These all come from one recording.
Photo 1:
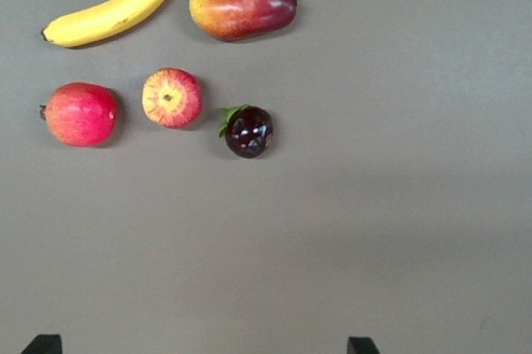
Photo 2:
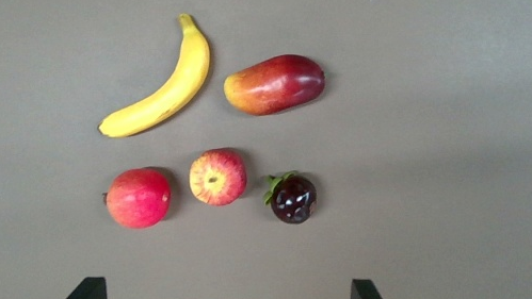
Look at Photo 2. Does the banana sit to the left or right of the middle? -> left
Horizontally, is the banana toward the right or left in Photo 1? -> left
